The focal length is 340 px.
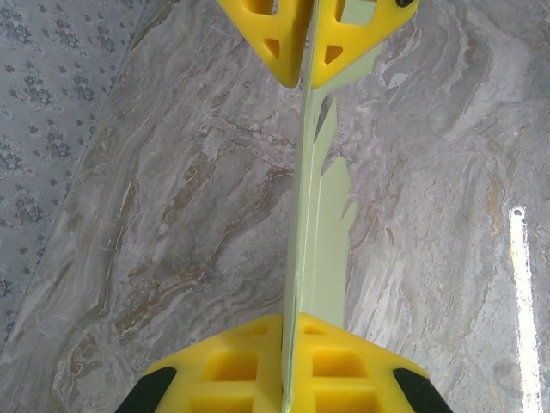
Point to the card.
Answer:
(322, 233)

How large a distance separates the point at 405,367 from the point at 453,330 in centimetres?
35.4

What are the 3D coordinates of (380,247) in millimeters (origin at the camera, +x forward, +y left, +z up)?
(409, -123, -49)

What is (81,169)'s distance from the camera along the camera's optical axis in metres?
0.569

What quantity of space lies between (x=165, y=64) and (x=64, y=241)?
355 millimetres

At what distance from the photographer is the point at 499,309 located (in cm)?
35.6

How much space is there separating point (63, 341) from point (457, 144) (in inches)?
23.27

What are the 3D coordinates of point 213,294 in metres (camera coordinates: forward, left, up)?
(0.435, 0.085, -0.113)

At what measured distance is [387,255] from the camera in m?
0.404

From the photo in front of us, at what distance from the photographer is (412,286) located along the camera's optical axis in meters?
0.385

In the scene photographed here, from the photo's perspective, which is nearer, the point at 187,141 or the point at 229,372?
the point at 229,372

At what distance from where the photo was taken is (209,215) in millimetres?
479

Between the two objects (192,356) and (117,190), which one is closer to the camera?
(192,356)

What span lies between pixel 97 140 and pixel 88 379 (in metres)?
0.378

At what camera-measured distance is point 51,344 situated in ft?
1.511

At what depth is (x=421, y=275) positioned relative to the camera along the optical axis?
1.269ft

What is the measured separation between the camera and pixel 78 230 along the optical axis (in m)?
0.522

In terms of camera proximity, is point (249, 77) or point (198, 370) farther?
point (249, 77)
